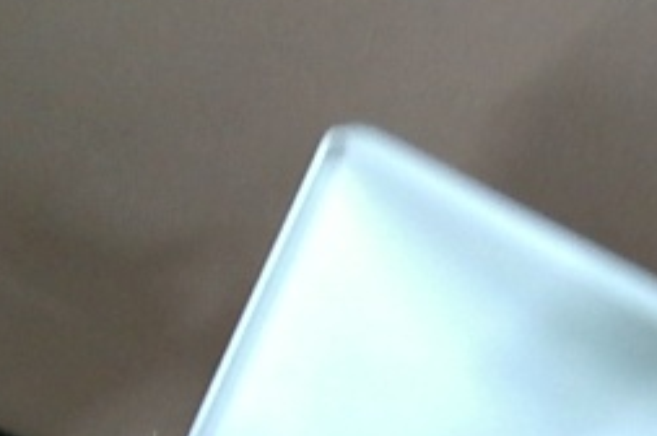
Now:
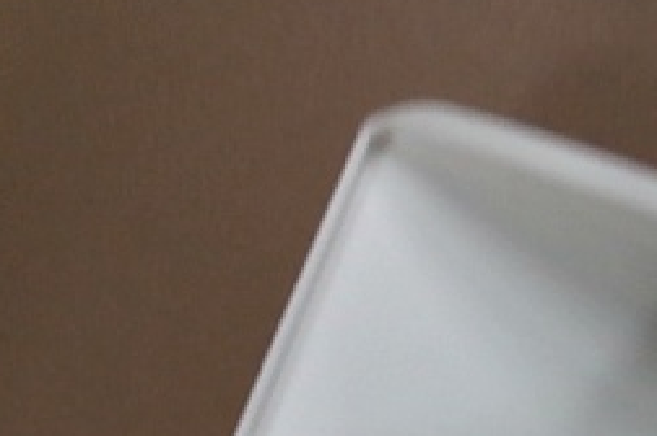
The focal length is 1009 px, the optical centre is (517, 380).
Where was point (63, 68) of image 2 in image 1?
[187, 12]
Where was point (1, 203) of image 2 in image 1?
[131, 103]
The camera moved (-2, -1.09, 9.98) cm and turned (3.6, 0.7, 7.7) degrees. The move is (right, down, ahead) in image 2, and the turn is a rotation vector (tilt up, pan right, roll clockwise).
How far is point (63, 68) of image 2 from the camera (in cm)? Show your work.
Same point in image 1: (187, 12)
Lens distortion: small
Without the rotation = (187, 12) rotated by (-3.6, -0.7, -7.7) degrees = (138, 128)
Disparity in x = 138 - 63 = 75 px
Pixels from centre = 138 - 517 = -379 px
Depth = (focal length * move right - pixels from centre * move ahead) / disparity = (1009 * (-2) - (-379) * 9.98) / 75 = (-2018 - (-3782.42)) / 75 = 1764.42 / 75 = 23.5 cm
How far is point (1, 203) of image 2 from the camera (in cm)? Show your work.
Same point in image 1: (131, 103)
Lens distortion: small
Without the rotation = (131, 103) rotated by (-3.6, -0.7, -7.7) degrees = (93, 223)
Disparity in x = 93 - 1 = 92 px
Pixels from centre = 93 - 517 = -424 px
Depth = (focal length * move right - pixels from centre * move ahead) / disparity = (1009 * (-2) - (-424) * 9.98) / 92 = (-2018 - (-4231.52)) / 92 = 2213.52 / 92 = 24.1 cm
